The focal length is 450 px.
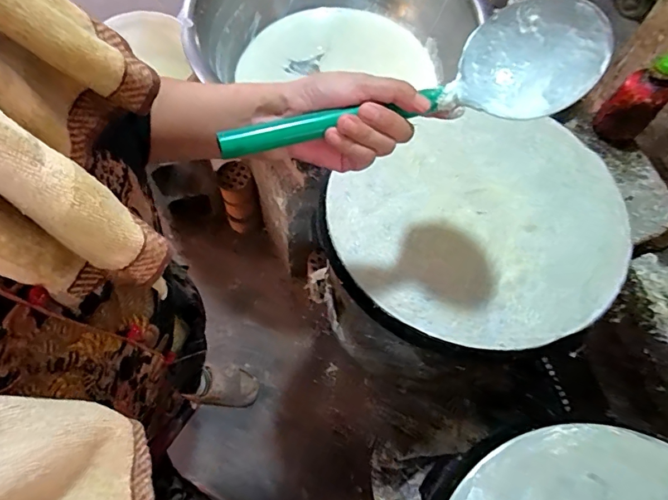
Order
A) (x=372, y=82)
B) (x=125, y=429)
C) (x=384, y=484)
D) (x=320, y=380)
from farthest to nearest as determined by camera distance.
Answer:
1. (x=320, y=380)
2. (x=384, y=484)
3. (x=372, y=82)
4. (x=125, y=429)

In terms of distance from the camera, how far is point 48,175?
0.563 ft

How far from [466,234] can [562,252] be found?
11.7 cm

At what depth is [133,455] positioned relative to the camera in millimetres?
249

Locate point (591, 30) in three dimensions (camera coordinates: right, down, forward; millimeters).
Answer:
(212, -181, 388)

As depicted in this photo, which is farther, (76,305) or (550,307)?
(550,307)

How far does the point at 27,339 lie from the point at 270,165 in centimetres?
85.9

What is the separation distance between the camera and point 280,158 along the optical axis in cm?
102.8

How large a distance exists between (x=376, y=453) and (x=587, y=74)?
2.430 feet

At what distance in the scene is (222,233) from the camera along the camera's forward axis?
5.075ft

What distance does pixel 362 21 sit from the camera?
1176 millimetres

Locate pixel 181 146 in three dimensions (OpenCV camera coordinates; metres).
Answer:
(-0.138, -0.093, 0.396)

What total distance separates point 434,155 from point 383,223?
134 mm

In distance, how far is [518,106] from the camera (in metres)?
0.410

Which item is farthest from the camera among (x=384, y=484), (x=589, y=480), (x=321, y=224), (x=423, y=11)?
(x=423, y=11)

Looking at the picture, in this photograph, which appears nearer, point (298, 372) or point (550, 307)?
point (550, 307)

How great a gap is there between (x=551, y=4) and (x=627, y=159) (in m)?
0.486

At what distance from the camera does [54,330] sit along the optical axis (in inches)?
9.48

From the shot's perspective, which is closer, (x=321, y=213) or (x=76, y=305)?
(x=76, y=305)

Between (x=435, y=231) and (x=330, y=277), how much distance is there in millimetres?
272

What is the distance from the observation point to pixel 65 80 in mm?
234

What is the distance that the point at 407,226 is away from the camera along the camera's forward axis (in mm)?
599

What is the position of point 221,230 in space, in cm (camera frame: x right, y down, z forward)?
(-40.0, -6.8, 154.9)
